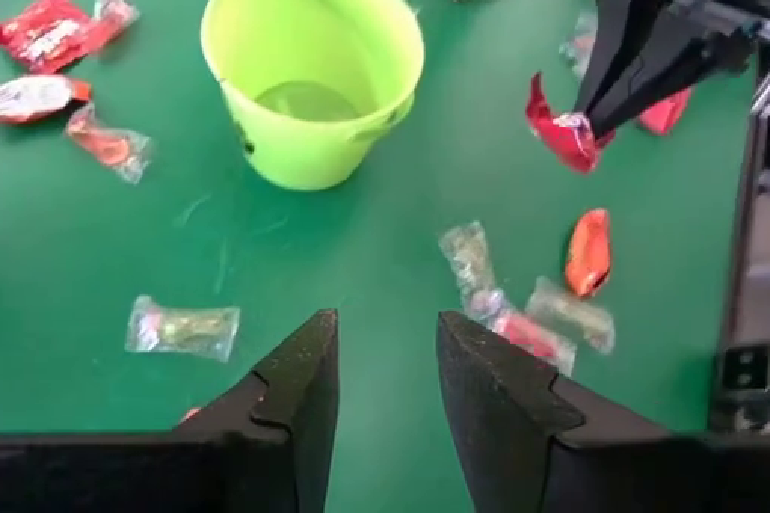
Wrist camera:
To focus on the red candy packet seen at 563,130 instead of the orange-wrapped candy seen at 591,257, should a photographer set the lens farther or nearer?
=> Nearer
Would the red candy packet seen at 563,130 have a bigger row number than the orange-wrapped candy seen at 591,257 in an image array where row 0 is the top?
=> No
